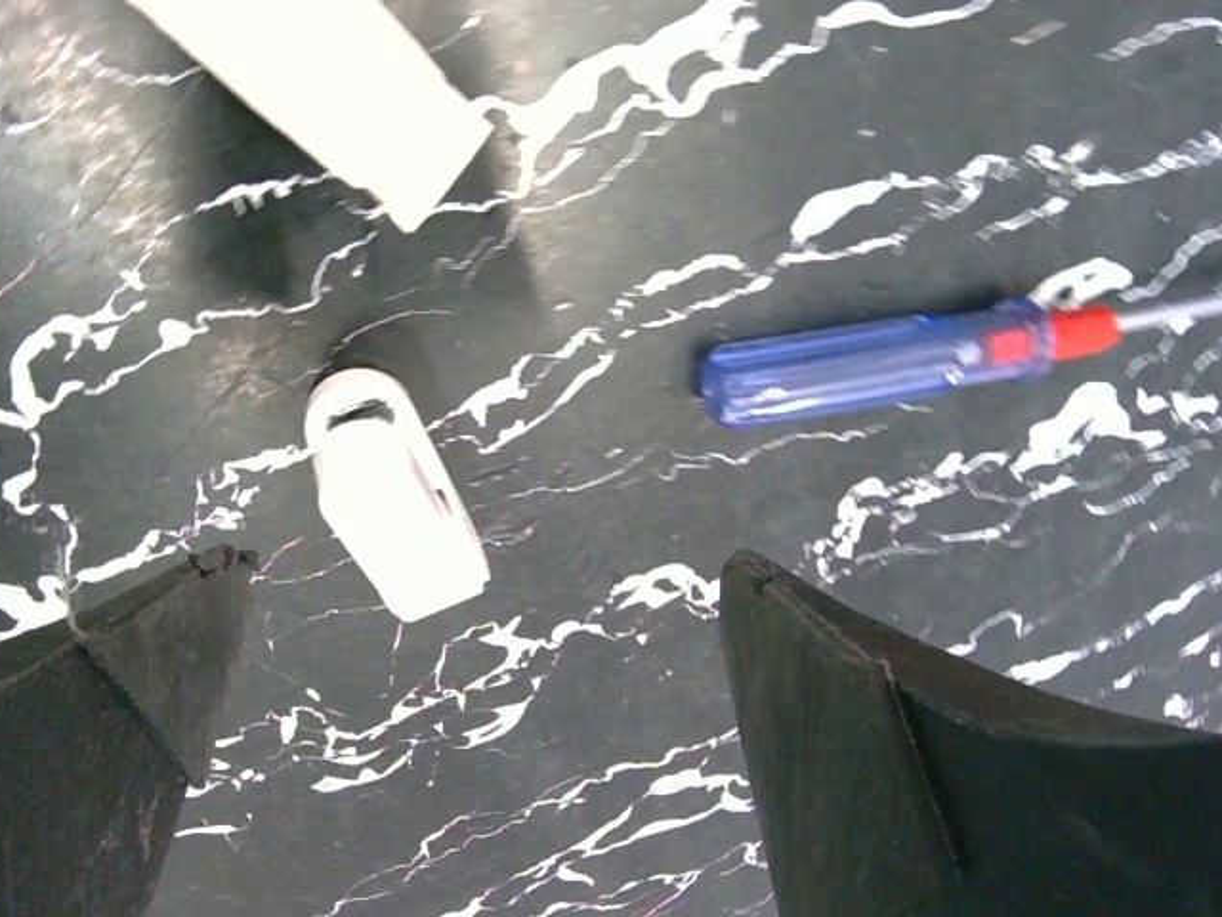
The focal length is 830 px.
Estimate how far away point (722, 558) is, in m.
0.270
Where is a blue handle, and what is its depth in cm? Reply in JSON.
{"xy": [888, 362], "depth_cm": 22.3}
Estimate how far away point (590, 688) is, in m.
0.289
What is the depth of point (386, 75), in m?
0.162
